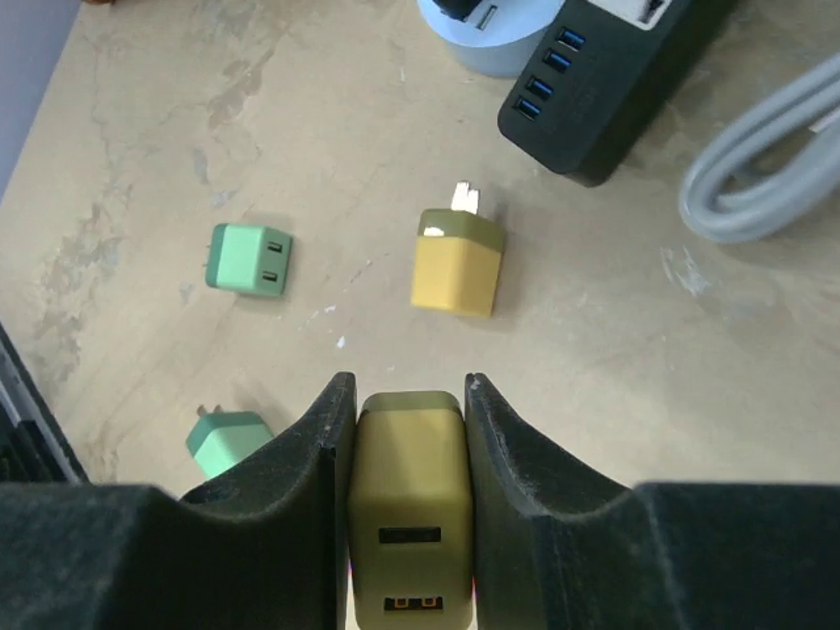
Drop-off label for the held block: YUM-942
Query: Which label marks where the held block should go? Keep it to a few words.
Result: Label YUM-942
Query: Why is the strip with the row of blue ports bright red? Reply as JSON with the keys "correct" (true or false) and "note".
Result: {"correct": false, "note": "The strip with the blue ports is black, not bright red."}
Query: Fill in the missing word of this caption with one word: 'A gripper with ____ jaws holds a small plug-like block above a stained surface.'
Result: Black
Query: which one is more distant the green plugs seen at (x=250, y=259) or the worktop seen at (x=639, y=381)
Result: the green plugs
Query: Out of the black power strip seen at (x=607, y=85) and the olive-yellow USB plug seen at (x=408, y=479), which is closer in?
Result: the olive-yellow USB plug
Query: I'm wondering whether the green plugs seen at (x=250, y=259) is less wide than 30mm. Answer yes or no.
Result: no
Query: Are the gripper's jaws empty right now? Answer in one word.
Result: No
